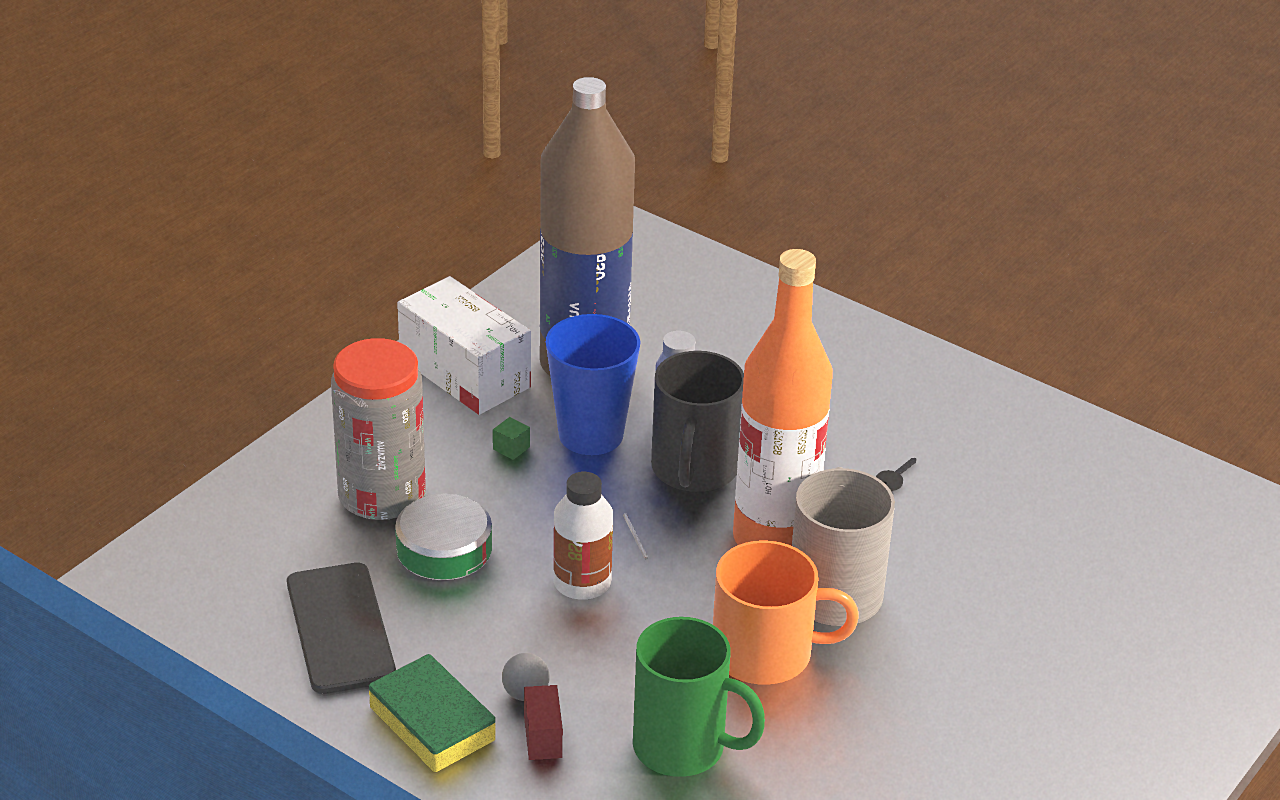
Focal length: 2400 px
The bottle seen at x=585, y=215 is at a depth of 2.22 m.
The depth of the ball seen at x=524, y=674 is 1.97 m.
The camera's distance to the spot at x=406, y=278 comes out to 3.71 m.
